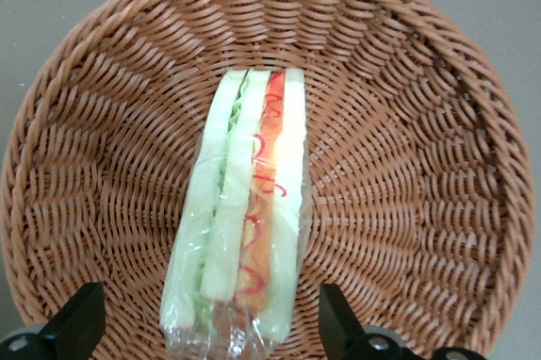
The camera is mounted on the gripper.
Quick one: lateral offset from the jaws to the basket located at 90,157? Maybe 8.5cm to the left.
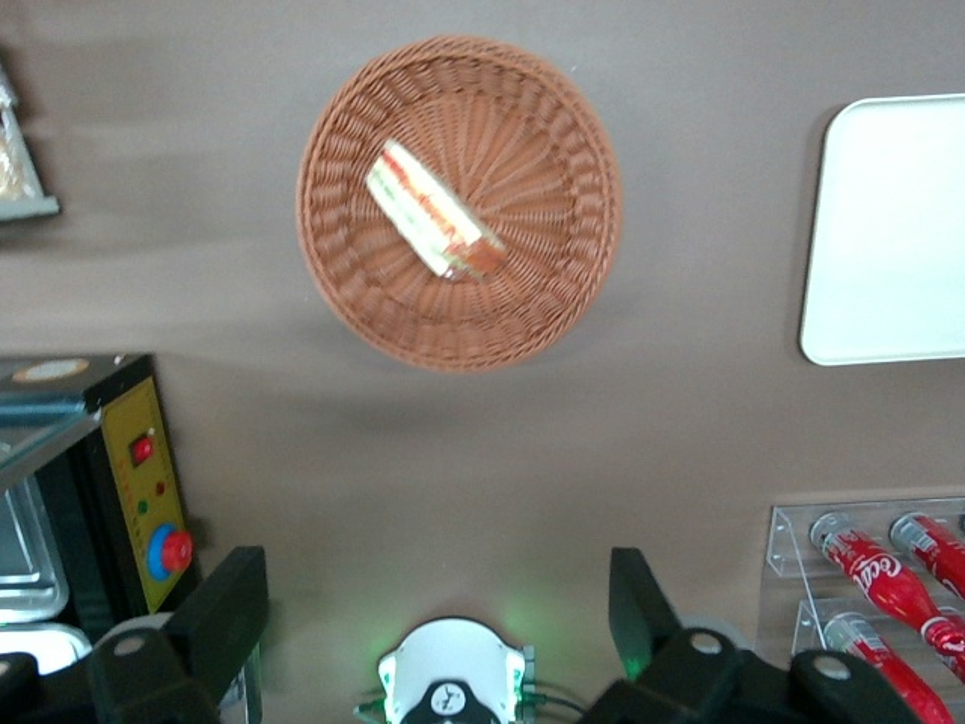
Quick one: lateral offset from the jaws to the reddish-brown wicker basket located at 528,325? Maybe 5.6cm to the right.
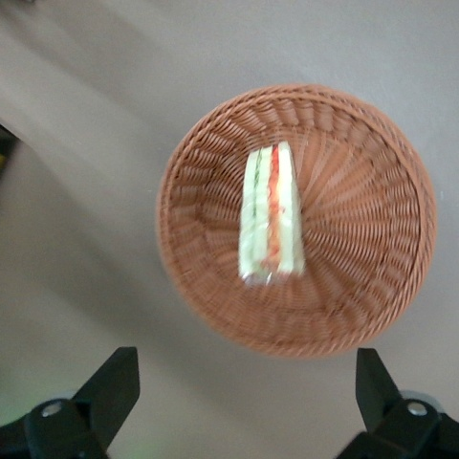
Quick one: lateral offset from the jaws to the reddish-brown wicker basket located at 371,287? Maybe 11.9cm to the right.
